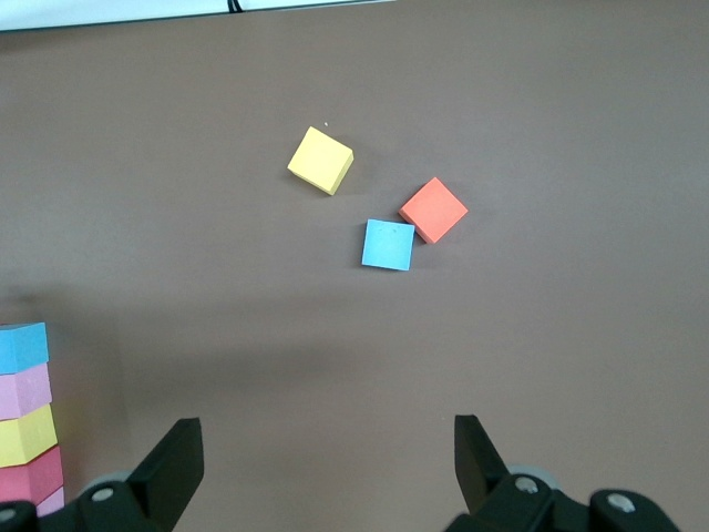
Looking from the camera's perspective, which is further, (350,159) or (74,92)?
(74,92)

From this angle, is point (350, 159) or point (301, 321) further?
point (301, 321)

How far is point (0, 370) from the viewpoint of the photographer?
0.570 meters

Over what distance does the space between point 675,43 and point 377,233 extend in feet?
1.593

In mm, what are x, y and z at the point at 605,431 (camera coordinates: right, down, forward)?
(357, 236, 611)

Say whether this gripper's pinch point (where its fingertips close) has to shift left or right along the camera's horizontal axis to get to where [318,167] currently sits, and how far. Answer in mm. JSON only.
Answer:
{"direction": "left", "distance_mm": 38}

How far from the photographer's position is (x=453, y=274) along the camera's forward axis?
605 millimetres

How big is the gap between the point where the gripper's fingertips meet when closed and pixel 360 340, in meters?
0.452

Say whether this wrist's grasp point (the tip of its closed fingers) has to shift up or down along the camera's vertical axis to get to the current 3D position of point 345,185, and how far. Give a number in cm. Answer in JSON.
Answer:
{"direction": "up", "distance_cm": 17.5}

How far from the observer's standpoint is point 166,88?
600 millimetres

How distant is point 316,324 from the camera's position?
614 mm

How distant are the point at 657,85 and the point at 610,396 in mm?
437

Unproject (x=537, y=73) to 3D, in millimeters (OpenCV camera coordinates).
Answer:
(249, -268, 587)

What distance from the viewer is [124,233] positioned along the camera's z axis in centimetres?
61.4

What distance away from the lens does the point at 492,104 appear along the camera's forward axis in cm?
59.1

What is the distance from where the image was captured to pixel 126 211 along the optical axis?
0.612m

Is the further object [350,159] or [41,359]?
[41,359]

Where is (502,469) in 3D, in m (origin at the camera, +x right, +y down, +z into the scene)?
(0.039, 0.055, 0.116)

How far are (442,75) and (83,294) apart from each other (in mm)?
600

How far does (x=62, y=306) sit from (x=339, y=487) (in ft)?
1.589

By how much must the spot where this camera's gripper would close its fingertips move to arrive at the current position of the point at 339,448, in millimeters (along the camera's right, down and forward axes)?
(-15, 203, 458)

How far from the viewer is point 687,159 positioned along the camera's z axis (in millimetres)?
588

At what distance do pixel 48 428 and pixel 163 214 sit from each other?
0.357m

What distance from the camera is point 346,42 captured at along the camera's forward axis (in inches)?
23.24

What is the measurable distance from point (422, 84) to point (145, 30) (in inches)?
15.60
